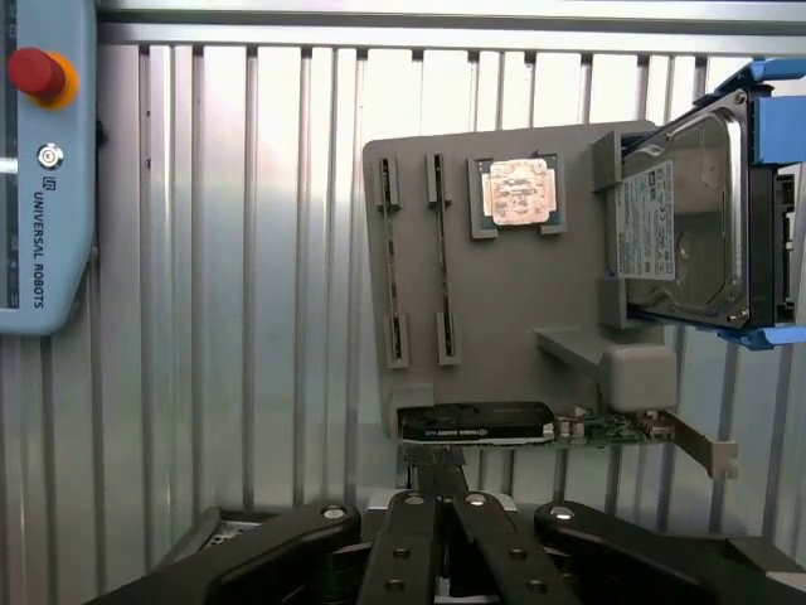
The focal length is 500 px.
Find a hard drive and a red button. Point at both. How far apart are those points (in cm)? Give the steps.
Hard drive: at (698, 217), depth ≈ 23.1 cm
Red button: at (38, 76), depth ≈ 31.0 cm
Offset in the image plane ≈ 38.3 cm
Depth offset = 31.0 − 23.1 = 7.9 cm
Total distance = √(offset in the image plane² + depth offset²) = √(38.3² + 7.9²) = 39.1 cm
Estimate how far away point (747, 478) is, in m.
0.367
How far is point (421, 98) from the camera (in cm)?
35.5
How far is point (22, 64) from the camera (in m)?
0.309
